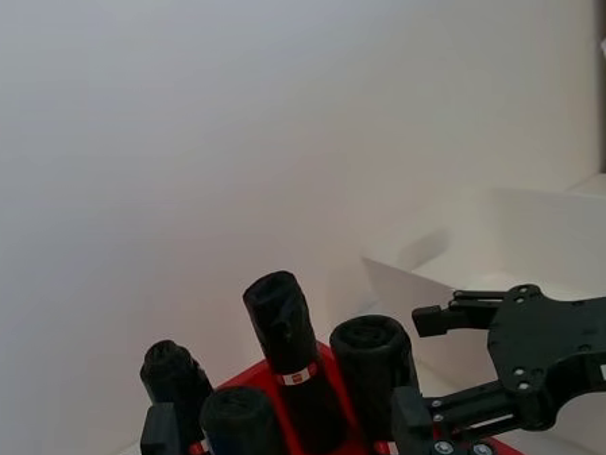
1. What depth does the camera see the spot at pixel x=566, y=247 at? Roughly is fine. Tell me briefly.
Looks like 565 millimeters.
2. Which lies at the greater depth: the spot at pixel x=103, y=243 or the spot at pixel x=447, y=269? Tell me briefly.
The spot at pixel x=447, y=269 is farther.
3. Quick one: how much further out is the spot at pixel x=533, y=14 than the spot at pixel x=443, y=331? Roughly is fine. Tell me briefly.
The spot at pixel x=533, y=14 is 398 millimeters farther back.
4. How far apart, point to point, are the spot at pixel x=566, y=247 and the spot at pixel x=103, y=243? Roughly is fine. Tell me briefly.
Roughly 461 millimeters in a straight line.
